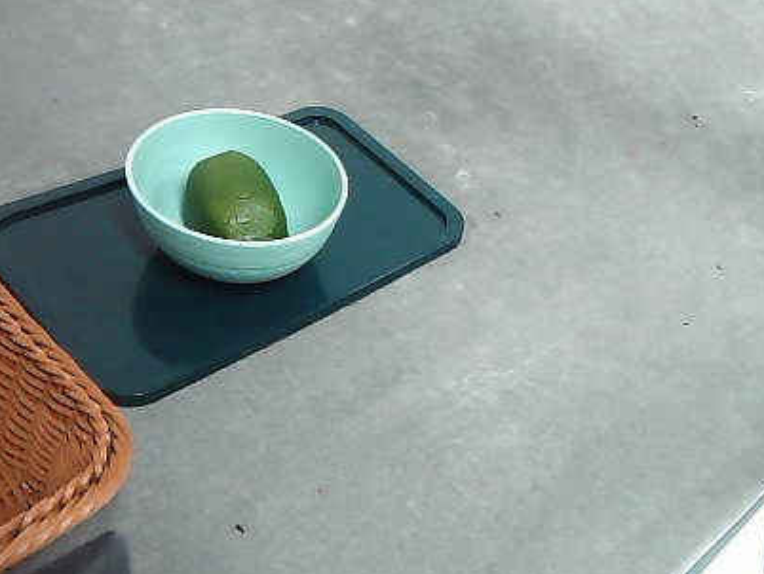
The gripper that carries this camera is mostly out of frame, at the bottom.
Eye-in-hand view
> Left/right offset of the teal bowl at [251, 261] with respect to the end effector (m)? Round it.
left 0.11
> Along the approach direction, how far is the teal bowl past the fingertips (m)? Round it.
0.36
